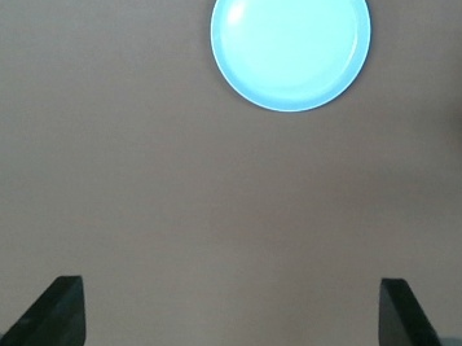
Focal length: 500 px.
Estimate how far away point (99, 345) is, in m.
0.675
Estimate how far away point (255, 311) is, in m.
0.656
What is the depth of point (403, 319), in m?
0.126
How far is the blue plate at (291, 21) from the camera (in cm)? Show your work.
Real size ≈ 18.4 cm
Edges: (211, 31), (369, 31)
Apparent size = 369 - 211 = 158 px
Distance from the camera = focal length · real size / apparent size = 500 · 18.4 / 158 = 58.2 cm
